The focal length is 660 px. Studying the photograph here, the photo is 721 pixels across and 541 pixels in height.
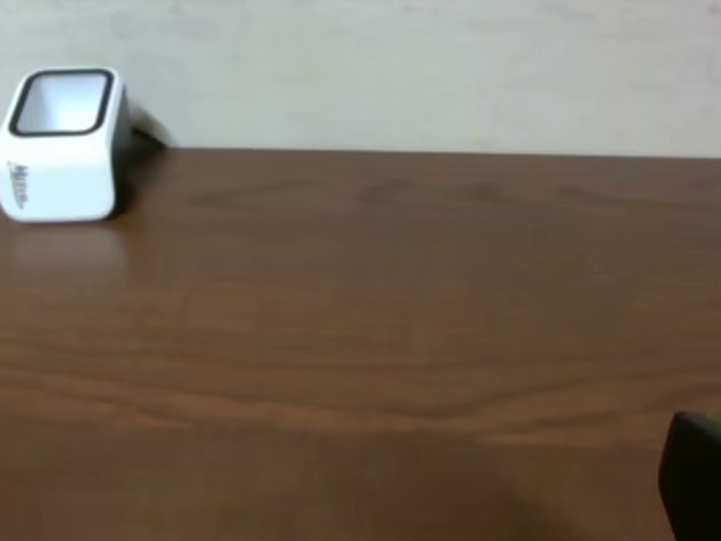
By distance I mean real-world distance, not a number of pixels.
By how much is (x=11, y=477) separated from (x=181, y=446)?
7.7 cm

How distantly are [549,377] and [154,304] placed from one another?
23.4 cm

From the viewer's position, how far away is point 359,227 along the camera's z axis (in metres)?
0.485

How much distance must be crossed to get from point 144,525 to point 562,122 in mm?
482

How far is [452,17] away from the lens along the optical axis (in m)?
0.543

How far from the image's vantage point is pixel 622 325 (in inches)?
15.56

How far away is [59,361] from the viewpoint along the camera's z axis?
35.5cm

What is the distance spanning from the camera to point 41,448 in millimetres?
304

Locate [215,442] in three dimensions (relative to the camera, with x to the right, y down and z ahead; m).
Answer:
(-0.069, 0.082, 0.311)

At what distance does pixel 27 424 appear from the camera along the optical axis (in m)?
0.316

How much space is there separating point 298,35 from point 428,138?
0.149 m

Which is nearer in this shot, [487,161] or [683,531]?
[683,531]

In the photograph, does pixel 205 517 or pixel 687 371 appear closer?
pixel 205 517

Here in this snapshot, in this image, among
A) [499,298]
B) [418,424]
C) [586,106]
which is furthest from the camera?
[586,106]

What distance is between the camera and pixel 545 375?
35.6 centimetres

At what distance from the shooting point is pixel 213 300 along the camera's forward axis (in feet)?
1.330

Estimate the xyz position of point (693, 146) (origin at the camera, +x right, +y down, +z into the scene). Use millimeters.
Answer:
(297, -111, 605)

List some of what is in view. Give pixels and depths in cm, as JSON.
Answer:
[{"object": "pale wall", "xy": [483, 7], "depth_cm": 53.8}, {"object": "scanner", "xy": [61, 142], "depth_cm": 45.8}]
